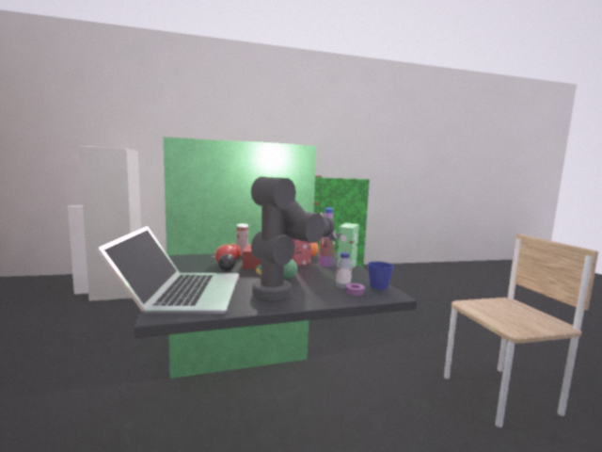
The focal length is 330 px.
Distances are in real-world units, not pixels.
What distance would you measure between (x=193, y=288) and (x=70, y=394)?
127.6cm

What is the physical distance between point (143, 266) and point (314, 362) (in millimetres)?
1423

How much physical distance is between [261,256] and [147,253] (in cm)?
36.1

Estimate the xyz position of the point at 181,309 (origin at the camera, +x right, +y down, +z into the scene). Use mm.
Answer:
(-310, 215, 859)

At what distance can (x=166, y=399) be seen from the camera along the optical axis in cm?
167.8

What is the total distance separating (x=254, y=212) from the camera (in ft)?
6.017

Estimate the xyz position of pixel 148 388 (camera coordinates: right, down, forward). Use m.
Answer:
(-0.807, 0.857, 1.758)

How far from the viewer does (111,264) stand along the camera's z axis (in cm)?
82.6

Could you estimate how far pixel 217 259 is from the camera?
1.280 metres

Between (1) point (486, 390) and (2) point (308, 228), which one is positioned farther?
(1) point (486, 390)

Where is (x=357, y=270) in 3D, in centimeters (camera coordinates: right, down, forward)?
(22.2, 17.5, 130.0)

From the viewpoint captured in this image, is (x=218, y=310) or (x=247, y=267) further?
(x=247, y=267)

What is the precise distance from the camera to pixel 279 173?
1.840 meters

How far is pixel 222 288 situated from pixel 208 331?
3.224 ft

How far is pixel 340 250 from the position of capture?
4.262 feet

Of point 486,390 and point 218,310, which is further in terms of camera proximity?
point 486,390

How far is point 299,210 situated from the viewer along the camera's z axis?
0.968 m

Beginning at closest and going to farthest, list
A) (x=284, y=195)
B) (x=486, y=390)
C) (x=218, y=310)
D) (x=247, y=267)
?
(x=218, y=310)
(x=284, y=195)
(x=247, y=267)
(x=486, y=390)

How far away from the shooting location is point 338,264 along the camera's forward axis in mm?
1098

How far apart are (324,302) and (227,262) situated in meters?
0.419

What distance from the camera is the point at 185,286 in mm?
1019

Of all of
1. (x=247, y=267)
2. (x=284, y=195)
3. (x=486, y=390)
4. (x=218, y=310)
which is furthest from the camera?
(x=486, y=390)

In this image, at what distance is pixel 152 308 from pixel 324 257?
682 mm
